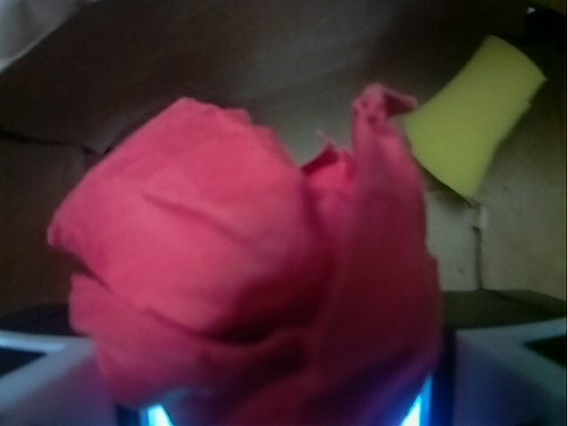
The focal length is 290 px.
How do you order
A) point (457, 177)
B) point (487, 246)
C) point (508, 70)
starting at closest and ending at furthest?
point (508, 70) → point (457, 177) → point (487, 246)

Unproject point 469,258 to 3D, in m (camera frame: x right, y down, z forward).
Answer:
(0.104, 0.022, 0.147)

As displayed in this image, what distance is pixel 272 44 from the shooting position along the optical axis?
0.446 feet

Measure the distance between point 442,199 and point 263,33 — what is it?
0.397 ft

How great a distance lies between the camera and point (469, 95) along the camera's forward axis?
10.2 centimetres

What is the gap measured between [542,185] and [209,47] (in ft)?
0.583

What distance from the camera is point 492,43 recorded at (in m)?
0.093

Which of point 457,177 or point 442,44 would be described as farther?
point 442,44

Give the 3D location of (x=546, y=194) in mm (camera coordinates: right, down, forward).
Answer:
(142, -11, 137)

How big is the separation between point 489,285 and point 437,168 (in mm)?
74

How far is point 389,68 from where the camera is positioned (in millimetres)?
156

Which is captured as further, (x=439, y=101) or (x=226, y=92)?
(x=226, y=92)

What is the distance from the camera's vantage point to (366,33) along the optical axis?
0.139 m

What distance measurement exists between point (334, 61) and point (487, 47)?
0.247 ft

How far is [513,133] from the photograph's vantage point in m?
0.140

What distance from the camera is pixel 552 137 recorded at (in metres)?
0.135

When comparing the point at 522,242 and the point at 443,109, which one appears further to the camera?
the point at 522,242

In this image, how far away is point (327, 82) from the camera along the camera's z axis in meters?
0.159

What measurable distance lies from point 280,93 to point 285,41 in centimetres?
3.2

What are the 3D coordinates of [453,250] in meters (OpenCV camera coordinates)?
(0.096, 0.018, 0.149)

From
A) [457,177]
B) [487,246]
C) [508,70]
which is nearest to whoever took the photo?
[508,70]

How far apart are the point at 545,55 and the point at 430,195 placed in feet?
0.314

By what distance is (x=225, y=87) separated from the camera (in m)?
0.156
